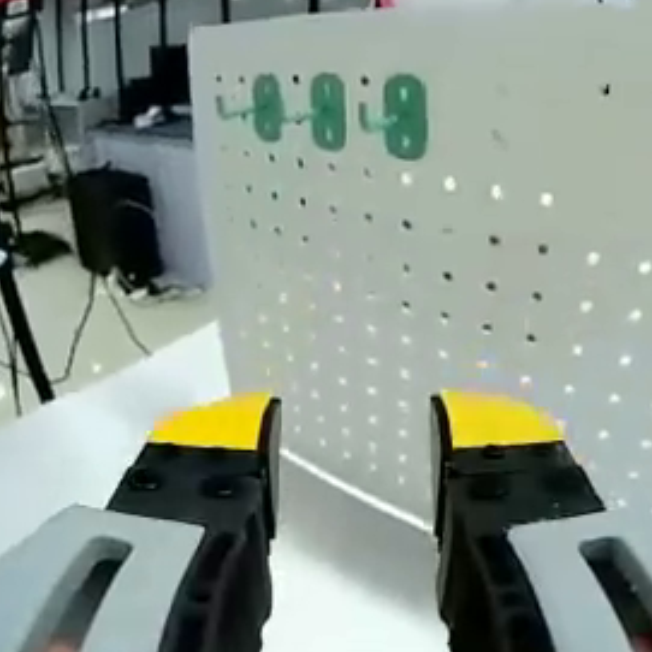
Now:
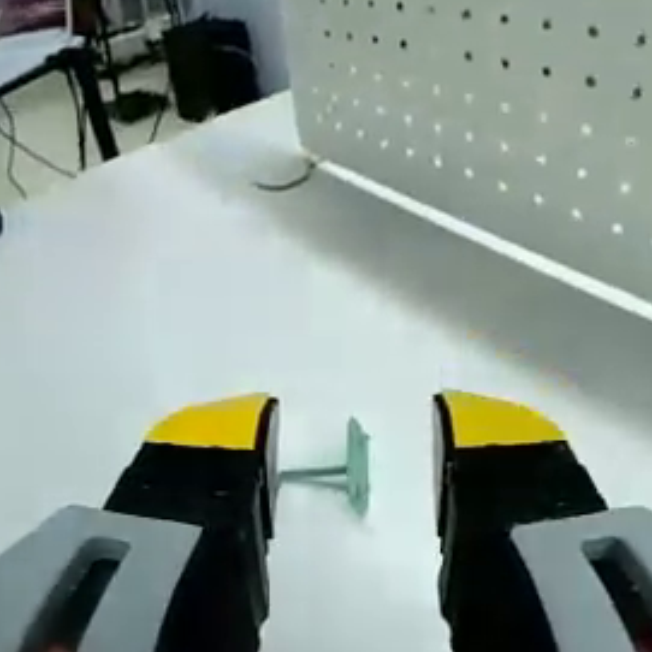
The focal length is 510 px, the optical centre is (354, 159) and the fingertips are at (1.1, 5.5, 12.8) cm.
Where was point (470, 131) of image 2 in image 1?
[403, 428]
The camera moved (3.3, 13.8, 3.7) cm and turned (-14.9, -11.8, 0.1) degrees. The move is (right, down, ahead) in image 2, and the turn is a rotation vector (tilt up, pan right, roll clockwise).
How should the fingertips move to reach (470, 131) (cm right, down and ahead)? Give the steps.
Match in image 1: (403, 428)
Lens distortion: too large to triangulate
Estimated depth ~ 30.6 cm
Right of the camera = (x - centre x) * depth / focal length = (470 - 354) * 30.6 / 510 = 7.0 cm
Down from the camera = (y - centre y) * depth / focal length = (131 - 159) * 30.6 / 510 = -1.7 cm
From the fingertips = (right, down, depth) - fingertips = (7.0, -1.7, 30.6) - (1.1, 5.5, 12.8) = (5.9, -7.2, 17.8) cm
Would closing now pinch that exact spot? no
